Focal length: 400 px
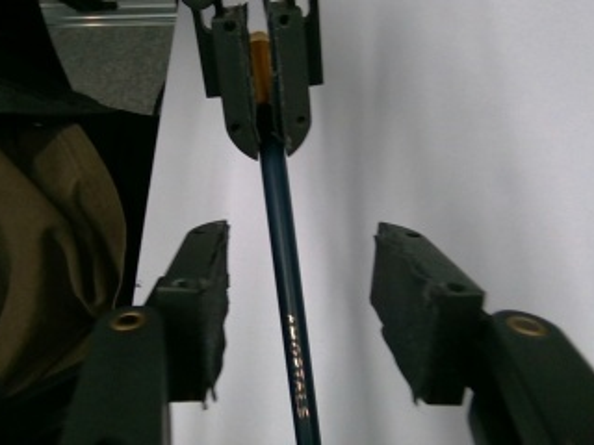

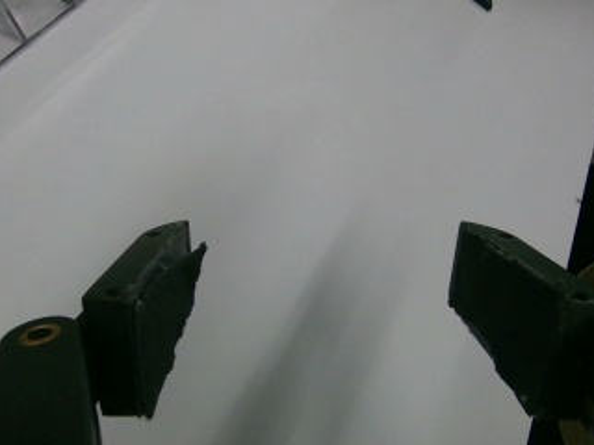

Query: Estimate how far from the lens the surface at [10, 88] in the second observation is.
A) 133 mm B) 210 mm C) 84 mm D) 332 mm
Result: B) 210 mm
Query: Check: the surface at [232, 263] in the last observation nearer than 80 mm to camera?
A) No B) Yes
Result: A) No
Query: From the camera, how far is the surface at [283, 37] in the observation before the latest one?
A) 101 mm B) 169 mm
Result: A) 101 mm
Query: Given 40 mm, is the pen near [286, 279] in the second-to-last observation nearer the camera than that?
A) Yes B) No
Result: B) No
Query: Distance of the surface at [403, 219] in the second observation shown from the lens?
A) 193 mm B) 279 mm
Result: A) 193 mm
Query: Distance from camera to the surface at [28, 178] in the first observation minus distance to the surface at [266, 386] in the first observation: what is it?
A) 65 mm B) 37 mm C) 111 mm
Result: C) 111 mm
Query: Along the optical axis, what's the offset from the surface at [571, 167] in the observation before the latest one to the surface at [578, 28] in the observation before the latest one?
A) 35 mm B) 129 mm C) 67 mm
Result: A) 35 mm
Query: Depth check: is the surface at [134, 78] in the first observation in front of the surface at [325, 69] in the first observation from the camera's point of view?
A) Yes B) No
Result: B) No
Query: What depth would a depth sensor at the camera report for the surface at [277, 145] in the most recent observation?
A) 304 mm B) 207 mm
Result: B) 207 mm
